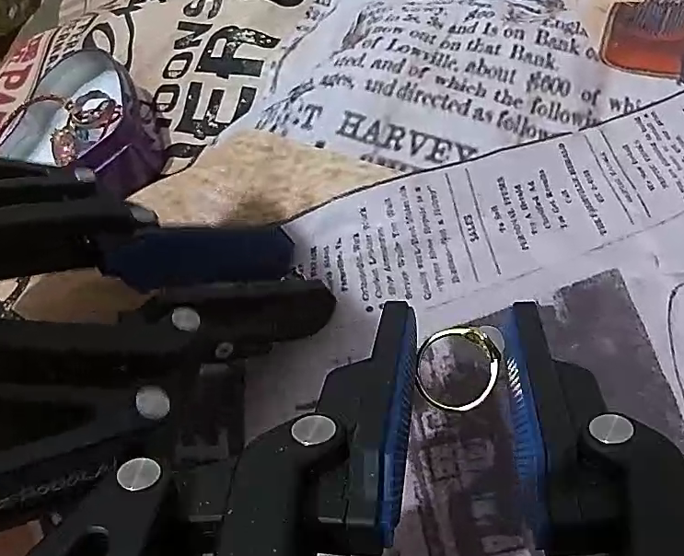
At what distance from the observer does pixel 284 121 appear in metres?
0.20

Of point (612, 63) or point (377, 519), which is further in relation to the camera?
point (612, 63)

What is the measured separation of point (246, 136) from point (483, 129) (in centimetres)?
8.5

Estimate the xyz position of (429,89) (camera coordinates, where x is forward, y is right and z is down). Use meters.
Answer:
(0.194, 0.031, -0.067)

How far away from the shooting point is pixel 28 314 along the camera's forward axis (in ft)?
0.62

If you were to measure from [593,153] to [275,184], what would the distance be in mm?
108

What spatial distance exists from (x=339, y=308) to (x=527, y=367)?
0.08 metres

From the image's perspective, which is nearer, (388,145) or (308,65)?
(388,145)

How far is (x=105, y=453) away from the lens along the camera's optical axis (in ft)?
0.32

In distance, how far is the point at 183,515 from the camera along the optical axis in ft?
0.25

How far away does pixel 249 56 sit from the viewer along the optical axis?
257 millimetres

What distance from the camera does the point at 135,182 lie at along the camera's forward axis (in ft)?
0.83

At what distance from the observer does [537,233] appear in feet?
0.55

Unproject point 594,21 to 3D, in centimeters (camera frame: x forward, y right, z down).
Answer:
(19.6, 10.0, -10.3)

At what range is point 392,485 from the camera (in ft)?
0.26

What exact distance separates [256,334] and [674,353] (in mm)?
113

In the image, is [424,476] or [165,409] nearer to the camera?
[165,409]

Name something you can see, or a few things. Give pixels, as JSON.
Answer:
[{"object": "gold ring", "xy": [457, 368]}]
